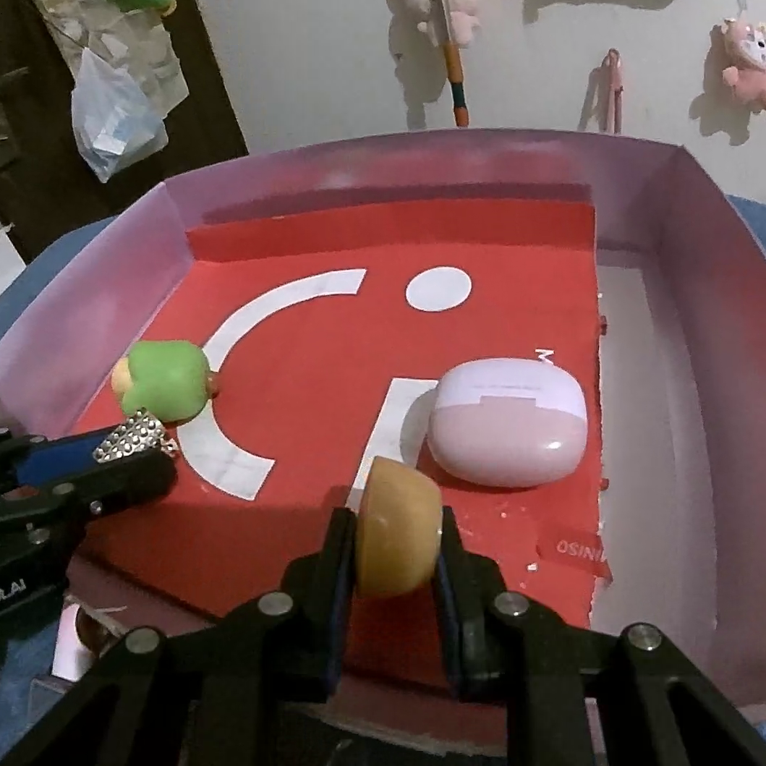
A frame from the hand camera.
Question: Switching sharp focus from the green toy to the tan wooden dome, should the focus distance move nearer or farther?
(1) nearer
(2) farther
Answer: 1

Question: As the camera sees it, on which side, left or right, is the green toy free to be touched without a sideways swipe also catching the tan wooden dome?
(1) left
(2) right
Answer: 1

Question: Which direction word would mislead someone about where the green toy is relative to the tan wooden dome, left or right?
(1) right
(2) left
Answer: 1

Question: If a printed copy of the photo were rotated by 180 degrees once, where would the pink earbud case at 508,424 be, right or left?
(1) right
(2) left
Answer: 2

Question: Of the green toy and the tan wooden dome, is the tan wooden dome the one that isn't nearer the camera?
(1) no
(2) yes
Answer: 1

